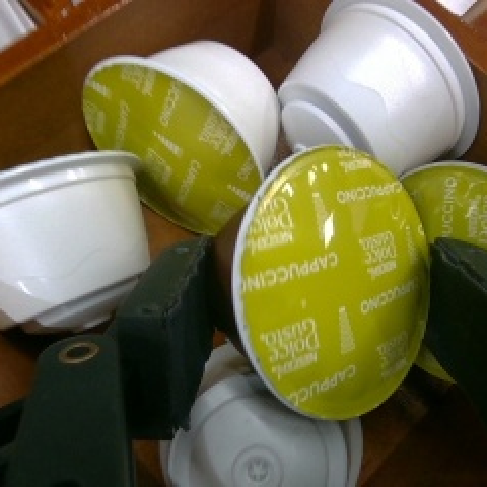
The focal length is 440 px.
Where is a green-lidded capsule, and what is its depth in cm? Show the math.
Location: (333, 276)
Endpoints: (330, 145), (330, 419)
Size in pixels = 419 − 145 = 274 px
Real size ≈ 4.8 cm
Depth = focal length × real size ÷ size in pixels = 440 × 4.8 ÷ 274 = 7.7 cm
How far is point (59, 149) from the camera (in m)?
0.12
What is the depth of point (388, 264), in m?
0.08
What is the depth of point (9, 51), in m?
0.10
